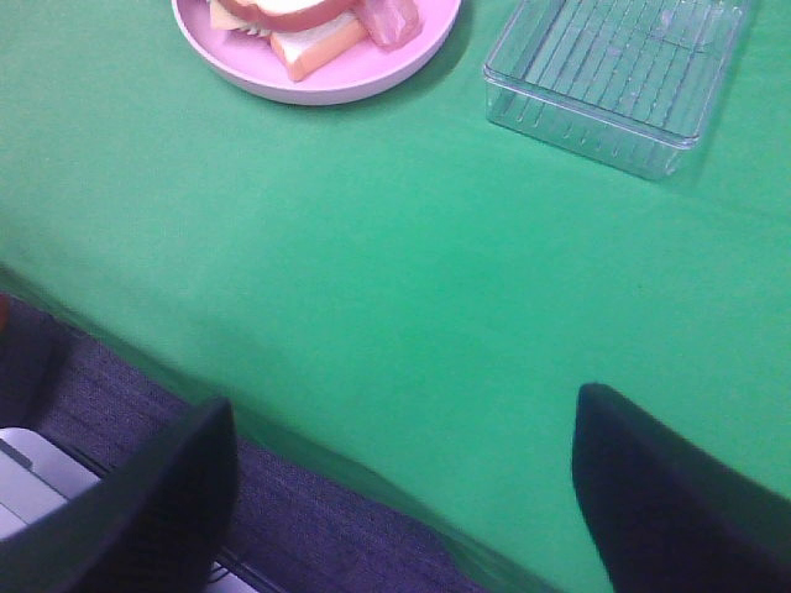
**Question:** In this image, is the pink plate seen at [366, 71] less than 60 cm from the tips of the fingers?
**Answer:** Yes

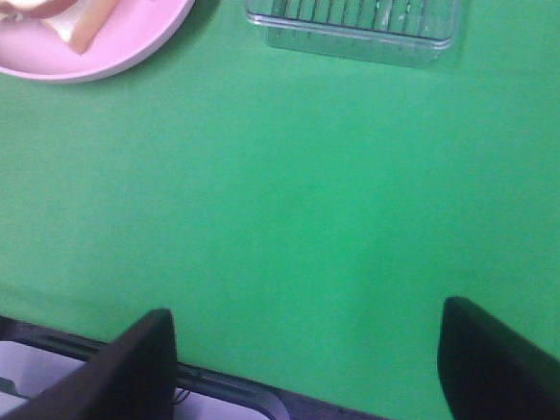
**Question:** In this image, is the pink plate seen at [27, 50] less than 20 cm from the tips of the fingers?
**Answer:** No

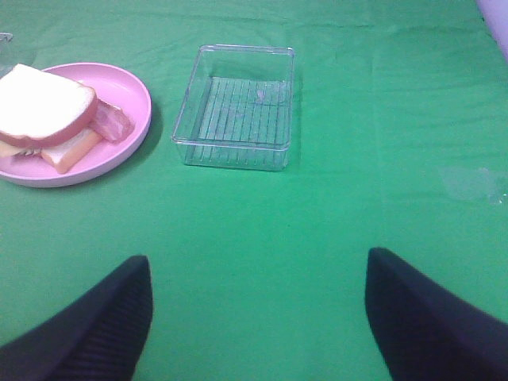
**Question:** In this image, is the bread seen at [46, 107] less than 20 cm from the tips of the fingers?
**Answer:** No

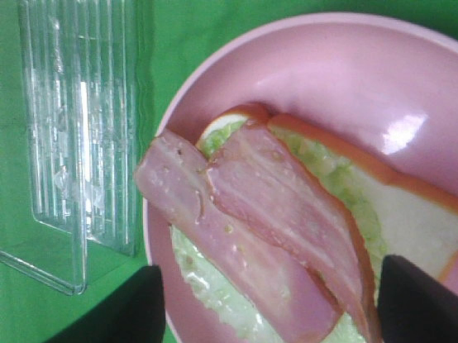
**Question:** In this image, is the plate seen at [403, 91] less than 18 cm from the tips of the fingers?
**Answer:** Yes

